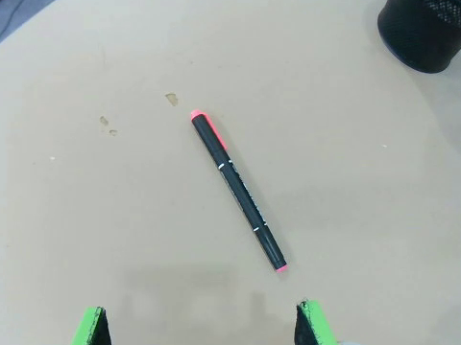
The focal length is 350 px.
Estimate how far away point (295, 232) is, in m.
0.242
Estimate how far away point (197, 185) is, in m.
0.256
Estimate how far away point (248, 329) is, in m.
0.239
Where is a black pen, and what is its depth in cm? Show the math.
Location: (238, 189)
Opposite edges: (195, 110), (284, 269)
Span in pixels = √((284 − 195)² + (269 − 110)²) = 182 px
True span ≈ 13.7 cm
Distance = focal length × true span / span in pixels = 350 × 13.7 / 182 = 26.3 cm
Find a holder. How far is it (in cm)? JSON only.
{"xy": [440, 23], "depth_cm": 17.1}
